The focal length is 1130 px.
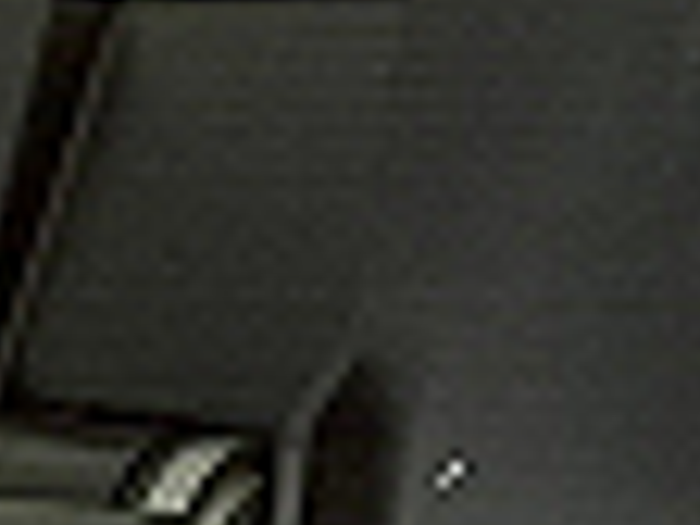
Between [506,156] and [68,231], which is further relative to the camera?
[68,231]

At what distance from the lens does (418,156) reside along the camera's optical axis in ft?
1.567

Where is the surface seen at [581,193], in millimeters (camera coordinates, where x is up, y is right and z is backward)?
(27, 93, -452)

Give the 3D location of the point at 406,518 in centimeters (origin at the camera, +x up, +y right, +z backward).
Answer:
(-9.9, 2.2, -42.9)

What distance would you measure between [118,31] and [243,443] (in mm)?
292

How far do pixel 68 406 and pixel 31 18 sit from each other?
0.201 metres

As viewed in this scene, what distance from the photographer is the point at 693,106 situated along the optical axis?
448 millimetres

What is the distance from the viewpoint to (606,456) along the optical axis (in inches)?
16.50

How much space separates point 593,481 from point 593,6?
0.644 ft

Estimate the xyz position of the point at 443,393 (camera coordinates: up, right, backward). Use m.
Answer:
(-0.052, 0.037, -0.441)

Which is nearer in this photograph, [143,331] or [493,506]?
[493,506]

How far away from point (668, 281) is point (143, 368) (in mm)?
242

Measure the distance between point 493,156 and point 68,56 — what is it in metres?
0.250

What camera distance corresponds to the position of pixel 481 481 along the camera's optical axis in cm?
42.7

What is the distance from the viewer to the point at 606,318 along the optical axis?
1.426 ft

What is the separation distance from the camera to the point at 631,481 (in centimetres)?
41.4

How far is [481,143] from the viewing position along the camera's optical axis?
0.471 m

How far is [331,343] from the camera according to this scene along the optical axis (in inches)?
19.42

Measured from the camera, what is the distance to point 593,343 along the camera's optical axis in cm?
43.3

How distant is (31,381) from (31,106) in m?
0.139

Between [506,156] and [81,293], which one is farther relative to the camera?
[81,293]
